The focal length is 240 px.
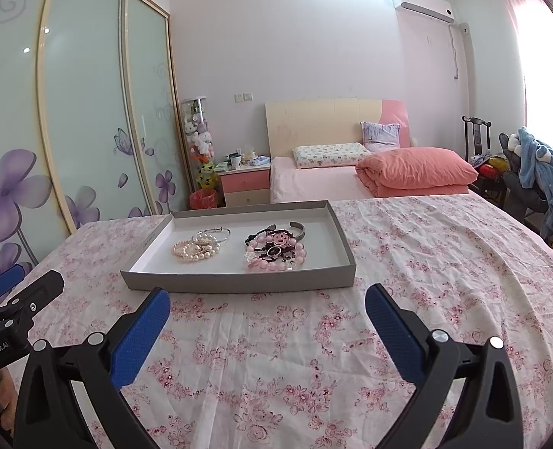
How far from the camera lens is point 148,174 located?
5.067 feet

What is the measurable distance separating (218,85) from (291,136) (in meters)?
0.885

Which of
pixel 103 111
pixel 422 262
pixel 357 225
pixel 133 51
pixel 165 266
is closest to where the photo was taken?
pixel 422 262

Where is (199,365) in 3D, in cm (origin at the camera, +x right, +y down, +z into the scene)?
(-7.5, 14.1, 19.5)

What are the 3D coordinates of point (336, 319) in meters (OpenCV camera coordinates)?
(0.066, 0.104, 0.237)

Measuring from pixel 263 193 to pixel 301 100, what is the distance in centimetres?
97.1

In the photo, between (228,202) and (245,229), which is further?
(228,202)

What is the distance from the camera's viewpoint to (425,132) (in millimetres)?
2135

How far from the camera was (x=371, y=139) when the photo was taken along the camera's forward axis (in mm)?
2018

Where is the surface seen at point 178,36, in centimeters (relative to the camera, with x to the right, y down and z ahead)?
(-98.5, -191.2, 166.8)

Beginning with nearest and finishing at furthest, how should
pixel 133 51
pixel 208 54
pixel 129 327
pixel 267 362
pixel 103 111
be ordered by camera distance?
pixel 129 327, pixel 267 362, pixel 103 111, pixel 133 51, pixel 208 54

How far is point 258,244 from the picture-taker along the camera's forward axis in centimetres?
38.5

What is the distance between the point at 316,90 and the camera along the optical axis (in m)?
1.995

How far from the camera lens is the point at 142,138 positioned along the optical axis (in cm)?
144.2

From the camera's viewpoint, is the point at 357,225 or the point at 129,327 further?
the point at 357,225

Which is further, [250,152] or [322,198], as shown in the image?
[250,152]

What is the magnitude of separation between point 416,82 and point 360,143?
1.055 meters

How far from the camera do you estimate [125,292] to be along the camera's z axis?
0.294 metres

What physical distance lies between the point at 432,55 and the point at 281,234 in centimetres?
296.2

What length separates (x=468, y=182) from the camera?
104.3cm

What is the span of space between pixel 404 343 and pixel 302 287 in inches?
8.33

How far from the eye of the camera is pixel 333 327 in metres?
0.229

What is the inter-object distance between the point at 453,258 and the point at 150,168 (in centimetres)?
184.2
